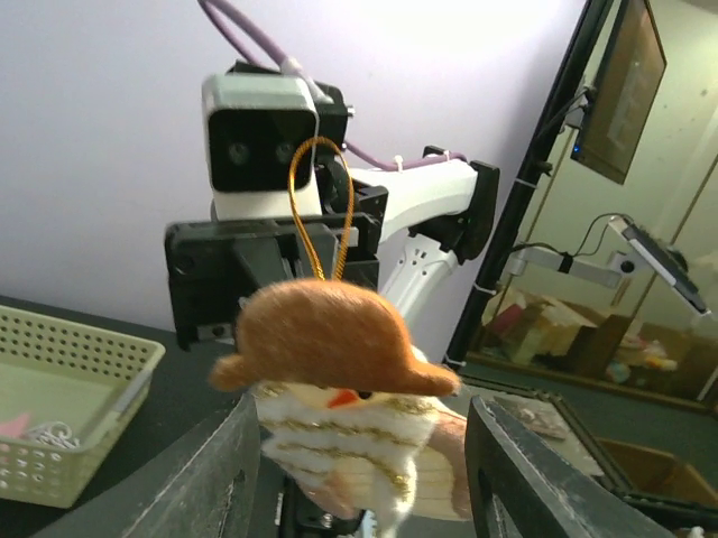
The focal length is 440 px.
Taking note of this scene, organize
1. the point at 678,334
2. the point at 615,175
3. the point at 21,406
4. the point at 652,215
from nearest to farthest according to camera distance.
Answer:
the point at 21,406, the point at 615,175, the point at 652,215, the point at 678,334

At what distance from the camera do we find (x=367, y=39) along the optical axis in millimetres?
686

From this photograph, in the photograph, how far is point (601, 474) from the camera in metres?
0.729

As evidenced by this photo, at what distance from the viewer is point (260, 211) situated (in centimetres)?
19.6

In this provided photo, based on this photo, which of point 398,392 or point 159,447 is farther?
point 159,447

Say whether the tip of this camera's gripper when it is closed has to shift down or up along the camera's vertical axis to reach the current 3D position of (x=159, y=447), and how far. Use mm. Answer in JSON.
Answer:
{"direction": "down", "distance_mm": 182}

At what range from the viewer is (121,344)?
590mm

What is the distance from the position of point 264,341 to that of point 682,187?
9.573ft

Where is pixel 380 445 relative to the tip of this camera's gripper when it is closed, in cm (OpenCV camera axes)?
(0.5, 1.5, 2.7)

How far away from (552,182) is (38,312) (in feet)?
7.499

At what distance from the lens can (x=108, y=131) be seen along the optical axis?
0.712 m

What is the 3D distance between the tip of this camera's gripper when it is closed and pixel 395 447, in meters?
0.032

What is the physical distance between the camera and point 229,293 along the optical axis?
19.8 cm

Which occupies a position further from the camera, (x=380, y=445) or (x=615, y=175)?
(x=615, y=175)

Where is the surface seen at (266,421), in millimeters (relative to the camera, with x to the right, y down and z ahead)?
(-26, 42, 122)

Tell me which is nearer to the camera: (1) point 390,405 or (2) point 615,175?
(1) point 390,405

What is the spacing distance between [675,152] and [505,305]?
119.8cm

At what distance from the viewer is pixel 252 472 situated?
9.3 cm

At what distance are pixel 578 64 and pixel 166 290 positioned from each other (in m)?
0.793

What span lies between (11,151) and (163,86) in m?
0.275

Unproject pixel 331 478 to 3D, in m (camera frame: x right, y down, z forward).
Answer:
(-0.009, 0.063, 0.134)

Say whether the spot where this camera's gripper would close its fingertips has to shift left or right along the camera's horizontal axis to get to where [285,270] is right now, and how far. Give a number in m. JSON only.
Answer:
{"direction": "left", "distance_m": 0.031}

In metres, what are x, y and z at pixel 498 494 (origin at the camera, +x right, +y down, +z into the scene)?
(0.024, 0.039, 0.076)

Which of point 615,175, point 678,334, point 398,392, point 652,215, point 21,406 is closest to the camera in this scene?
point 398,392

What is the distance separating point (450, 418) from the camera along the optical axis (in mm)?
134

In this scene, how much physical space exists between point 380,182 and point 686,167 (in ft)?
8.693

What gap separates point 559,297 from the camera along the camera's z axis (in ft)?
8.744
